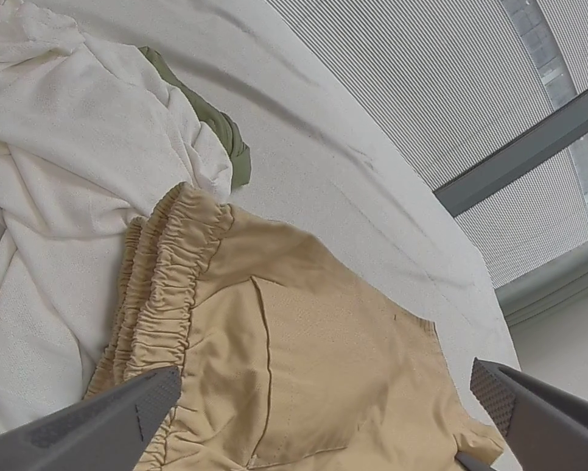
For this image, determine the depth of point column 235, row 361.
It's 15.8 cm away.
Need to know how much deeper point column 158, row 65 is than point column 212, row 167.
It's 4.5 cm deeper.
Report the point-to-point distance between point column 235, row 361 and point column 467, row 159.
That's roughly 142.1 cm.
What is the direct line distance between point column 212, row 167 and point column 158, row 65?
Roughly 15.2 cm in a straight line.
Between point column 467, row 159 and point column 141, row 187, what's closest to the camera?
Point column 141, row 187 is closer to the camera.
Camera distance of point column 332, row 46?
The camera is 100.4 cm from point column 332, row 46.
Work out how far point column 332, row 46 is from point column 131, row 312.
My estimate is 114.3 cm.
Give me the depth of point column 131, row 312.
13.3 cm.
